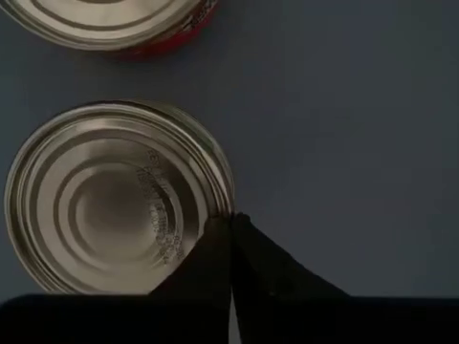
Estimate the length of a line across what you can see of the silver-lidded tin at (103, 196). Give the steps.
True size ≈ 8.0 cm
Endpoints: (5, 196), (232, 196)
Apparent size = 232 - 5 = 227 px
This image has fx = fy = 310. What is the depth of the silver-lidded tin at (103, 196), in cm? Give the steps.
Distance = focal length * true size / apparent size = 310 * 8.0 / 227 = 10.9 cm
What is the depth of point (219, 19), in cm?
10.8
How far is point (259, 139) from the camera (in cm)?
11.8
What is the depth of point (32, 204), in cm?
10.9
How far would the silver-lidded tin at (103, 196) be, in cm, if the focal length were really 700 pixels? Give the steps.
Distance = focal length * true size / apparent size = 700 * 8.0 / 227 = 24.7 cm
